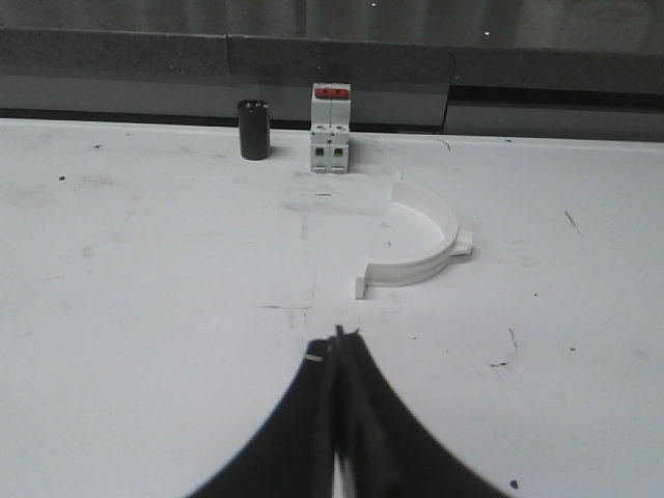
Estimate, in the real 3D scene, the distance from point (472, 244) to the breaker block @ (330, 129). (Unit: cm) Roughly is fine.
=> 16cm.
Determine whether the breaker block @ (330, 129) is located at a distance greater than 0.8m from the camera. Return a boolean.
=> False
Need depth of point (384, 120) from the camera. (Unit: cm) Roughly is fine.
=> 56cm.
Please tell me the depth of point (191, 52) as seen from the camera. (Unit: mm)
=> 508mm.
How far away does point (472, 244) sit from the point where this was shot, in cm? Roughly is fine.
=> 40cm.
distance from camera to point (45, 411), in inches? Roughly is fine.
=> 11in.
